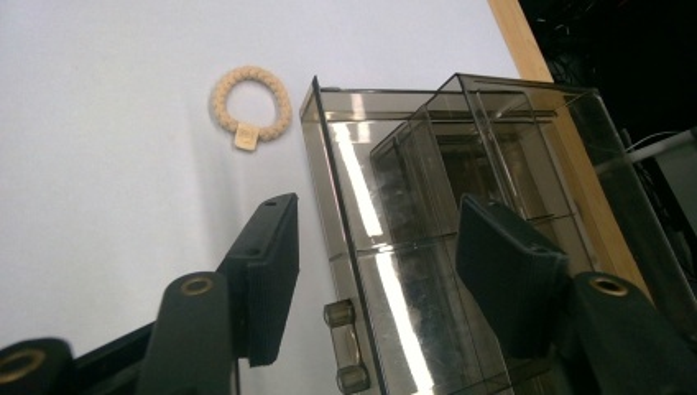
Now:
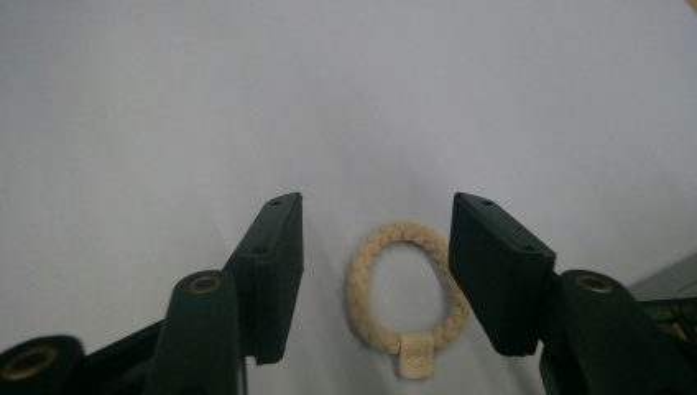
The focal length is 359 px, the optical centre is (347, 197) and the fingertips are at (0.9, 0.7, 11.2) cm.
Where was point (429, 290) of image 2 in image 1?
[267, 110]
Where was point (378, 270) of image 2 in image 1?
[233, 95]
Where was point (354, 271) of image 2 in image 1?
[215, 87]
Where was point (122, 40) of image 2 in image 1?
out of view
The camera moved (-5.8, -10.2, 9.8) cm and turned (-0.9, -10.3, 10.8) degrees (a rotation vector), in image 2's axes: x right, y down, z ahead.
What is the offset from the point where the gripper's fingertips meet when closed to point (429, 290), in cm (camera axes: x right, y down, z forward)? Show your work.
In image 1: (267, 110)
Lens distortion: small
Without the rotation = (267, 110) rotated by (0.9, 10.3, -10.8) degrees = (317, 117)
Disparity in y = 117 − 290 = -173 px
Pixels from centre = 117 − 197 = -80 px
Depth = (focal length × move down − pixels from centre × move ahead) ÷ disparity = (359 × (-10.2) − (-80) × 9.8) ÷ (-173) = (-3661.8 − (-784)) ÷ (-173) = -2877.8 ÷ (-173) = 16.6 cm
Right of the camera = (x − centre x) × depth ÷ focal length = (429 − 347) × 16.6 ÷ 359 = 3.8 cm
Down from the camera = (y − centre y) × depth ÷ focal length = (290 − 197) × 16.6 ÷ 359 = 4.3 cm
Offset = (right, down, depth) − fingertips = (3.8, 4.3, 16.6) − (0.9, 0.7, 11.2) = (2.9, 3.6, 5.4) cm
Between the fingers? no
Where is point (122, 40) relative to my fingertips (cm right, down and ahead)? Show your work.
In image 1: out of view, so can't triangulate
Depth by eye ≈ 17.7 cm
Right of the camera = (x − centre x) × depth ÷ focal length = (122 − 347) × 17.7 ÷ 359 = -11.1 cm
Down from the camera = (y − centre y) × depth ÷ focal length = (40 − 197) × 17.7 ÷ 359 = -7.7 cm
Offset = (right, down, depth) − fingertips = (-11.1, -7.7, 17.7) − (0.9, 0.7, 11.2) = (-12.0, -8.4, 6.5) cm
Between the fingers? no
